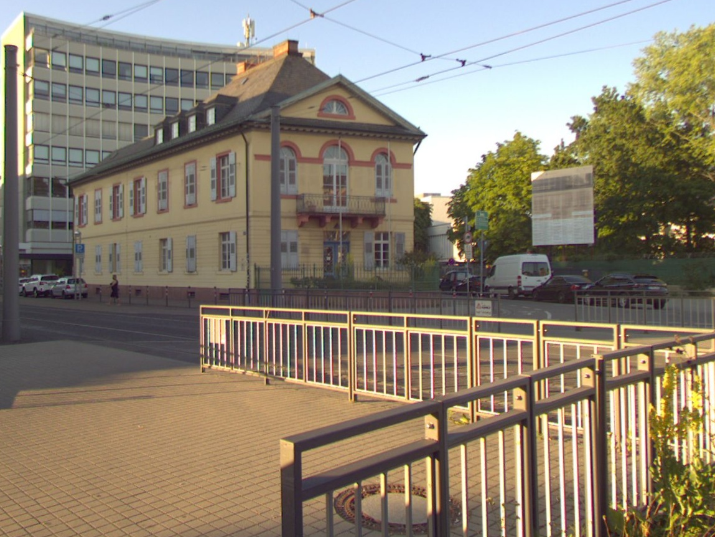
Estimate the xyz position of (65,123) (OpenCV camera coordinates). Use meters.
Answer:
(-30.01, -14.53, 60.04)

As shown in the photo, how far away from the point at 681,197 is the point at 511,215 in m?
21.0

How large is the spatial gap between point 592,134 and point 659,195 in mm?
7311

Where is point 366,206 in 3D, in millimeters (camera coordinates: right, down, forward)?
(381, -3213, 33545)

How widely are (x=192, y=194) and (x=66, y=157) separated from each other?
109 ft

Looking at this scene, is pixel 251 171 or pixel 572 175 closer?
pixel 251 171

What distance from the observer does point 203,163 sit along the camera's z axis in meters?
33.9

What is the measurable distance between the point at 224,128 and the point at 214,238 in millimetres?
5786

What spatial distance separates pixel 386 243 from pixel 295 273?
5602 mm

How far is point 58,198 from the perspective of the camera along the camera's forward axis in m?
65.6

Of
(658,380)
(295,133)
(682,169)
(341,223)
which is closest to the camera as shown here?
(658,380)

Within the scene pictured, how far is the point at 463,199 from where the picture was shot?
7814cm

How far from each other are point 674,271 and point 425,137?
897 inches

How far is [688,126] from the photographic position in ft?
205

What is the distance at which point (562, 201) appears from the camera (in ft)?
176

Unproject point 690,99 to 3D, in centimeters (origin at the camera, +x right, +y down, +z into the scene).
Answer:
(2447, -1232, 5064)

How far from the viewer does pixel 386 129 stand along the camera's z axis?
111ft

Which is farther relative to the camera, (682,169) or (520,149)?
(520,149)

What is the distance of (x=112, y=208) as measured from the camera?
140 ft

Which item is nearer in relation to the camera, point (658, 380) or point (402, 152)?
point (658, 380)

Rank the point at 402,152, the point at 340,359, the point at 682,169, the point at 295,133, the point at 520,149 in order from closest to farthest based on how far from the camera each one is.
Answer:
1. the point at 340,359
2. the point at 295,133
3. the point at 402,152
4. the point at 682,169
5. the point at 520,149

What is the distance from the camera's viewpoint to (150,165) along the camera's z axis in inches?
1513

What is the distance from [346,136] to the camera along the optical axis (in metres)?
33.0
